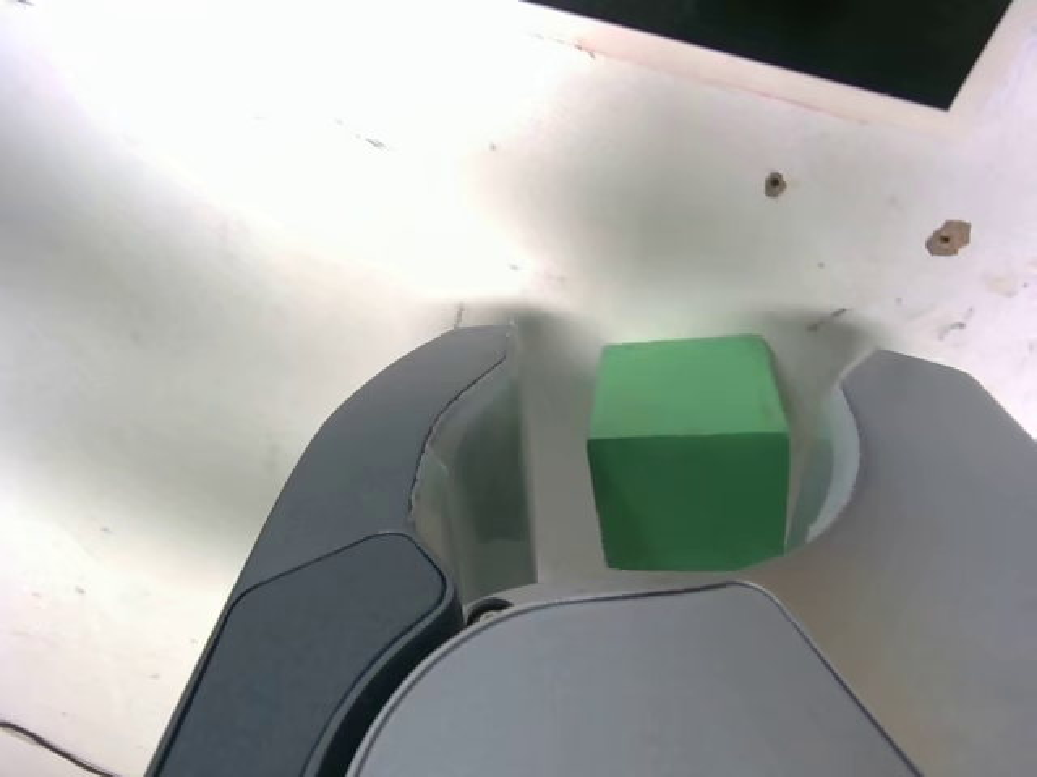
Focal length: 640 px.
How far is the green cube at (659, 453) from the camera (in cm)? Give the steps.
True size ~ 4.0 cm
Opposite edges: (588, 453), (789, 453)
Size in the image = 789 - 588 = 201 px
Distance = focal length * true size / size in the image = 640 * 4.0 / 201 = 12.7 cm
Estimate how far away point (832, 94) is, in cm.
12.3
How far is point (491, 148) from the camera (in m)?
0.141
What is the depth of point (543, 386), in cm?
17.3
